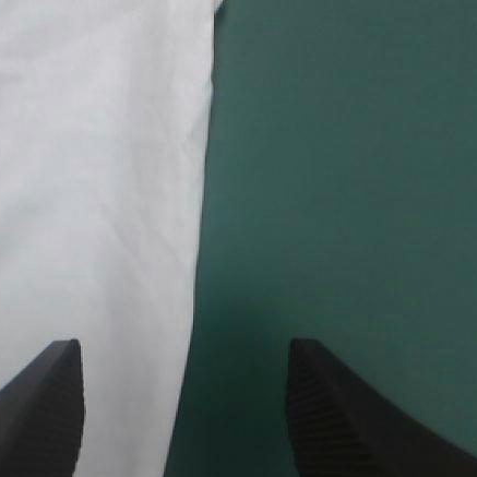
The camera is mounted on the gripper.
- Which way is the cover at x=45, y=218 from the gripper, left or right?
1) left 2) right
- 1
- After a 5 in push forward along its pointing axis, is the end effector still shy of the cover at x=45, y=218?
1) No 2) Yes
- 1
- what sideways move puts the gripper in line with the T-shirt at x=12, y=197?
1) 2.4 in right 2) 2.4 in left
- 2
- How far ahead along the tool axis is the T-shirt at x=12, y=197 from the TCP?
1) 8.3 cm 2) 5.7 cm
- 1
